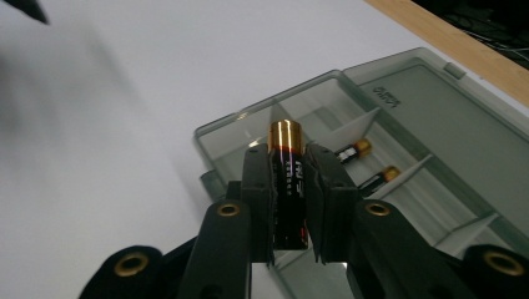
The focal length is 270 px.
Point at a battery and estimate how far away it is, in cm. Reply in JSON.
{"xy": [285, 140], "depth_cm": 9.4}
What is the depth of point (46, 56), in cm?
27.2
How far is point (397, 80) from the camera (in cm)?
25.9
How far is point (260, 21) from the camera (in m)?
0.327
